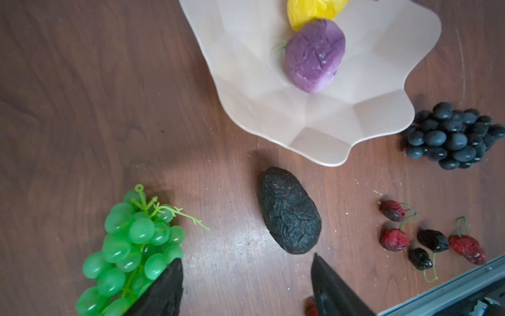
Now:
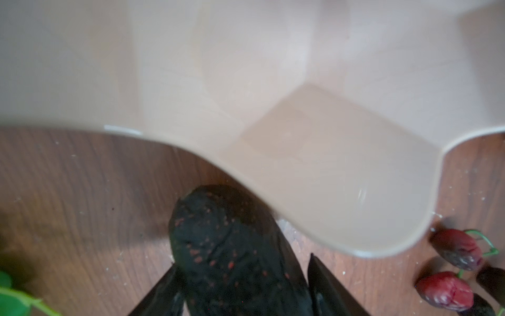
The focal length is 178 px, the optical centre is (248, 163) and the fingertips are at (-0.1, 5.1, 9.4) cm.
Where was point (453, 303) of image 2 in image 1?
[399, 244]
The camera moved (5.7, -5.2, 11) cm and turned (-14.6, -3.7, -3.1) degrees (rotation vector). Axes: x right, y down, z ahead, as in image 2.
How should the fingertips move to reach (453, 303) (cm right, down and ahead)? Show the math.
Same point in image 1: (399, 244)
Lens distortion: small
With the camera's turn undone = (399, 244) rotated by (14.6, 3.7, 3.1) degrees = (402, 205)
Parallax in y = 205 - 303 = -98 px
Pixels from centre = 205 - 163 = 42 px
Depth = (focal length × move down - pixels from centre × move ahead) / parallax = (178 × (-5.2) - 42 × 11) / (-98) = (-925.6 - 462) / (-98) = -1387.6 / (-98) = 14.2 cm
Right of the camera ≈ 16.5 cm
Down from the camera ≈ 10.4 cm
From the fingertips = (right, down, depth) - fingertips = (16.5, 10.4, 14.2) - (-0.1, 5.1, 9.4) = (16.6, 5.3, 4.8) cm
Between the fingers? no
